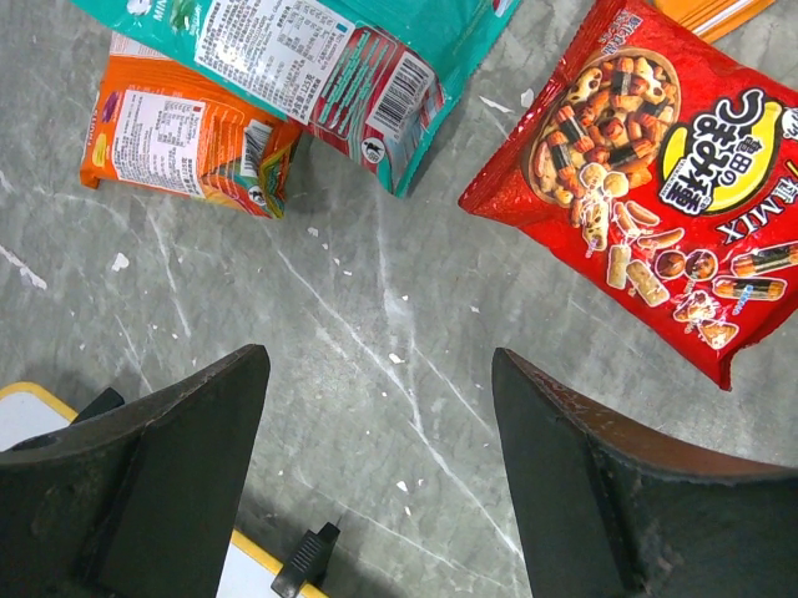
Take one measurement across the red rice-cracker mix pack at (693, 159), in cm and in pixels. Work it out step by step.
Physical size: about 10.4 cm
Edge pixels: (604, 289), (755, 71)
Size in pixels = sqrt((755 - 604)^2 + (289 - 71)^2) = 265 px
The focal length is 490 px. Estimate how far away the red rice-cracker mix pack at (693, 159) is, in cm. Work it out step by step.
Depth = focal length * physical size / size in pixels = 490 * 10.4 / 265 = 19.2 cm
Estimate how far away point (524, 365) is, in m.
0.125
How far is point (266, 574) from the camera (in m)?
0.244
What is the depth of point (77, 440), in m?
0.078
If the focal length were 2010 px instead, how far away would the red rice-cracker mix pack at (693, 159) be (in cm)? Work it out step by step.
Depth = focal length * physical size / size in pixels = 2010 * 10.4 / 265 = 78.9 cm
